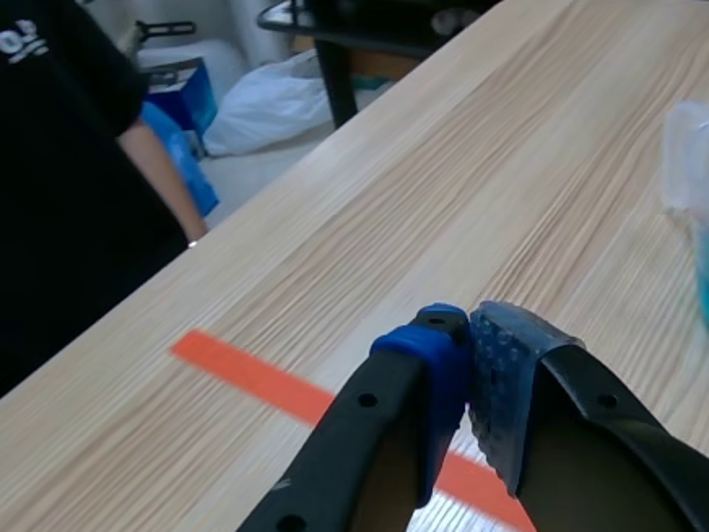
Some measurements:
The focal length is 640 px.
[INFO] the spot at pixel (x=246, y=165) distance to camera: 2.1 meters.
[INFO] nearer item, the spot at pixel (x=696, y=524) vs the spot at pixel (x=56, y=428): The spot at pixel (x=696, y=524).
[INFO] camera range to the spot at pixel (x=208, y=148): 2.2 meters.
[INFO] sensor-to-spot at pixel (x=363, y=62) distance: 1.4 meters.
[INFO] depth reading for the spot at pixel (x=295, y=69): 2.1 meters.
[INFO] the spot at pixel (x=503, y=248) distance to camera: 0.4 meters.
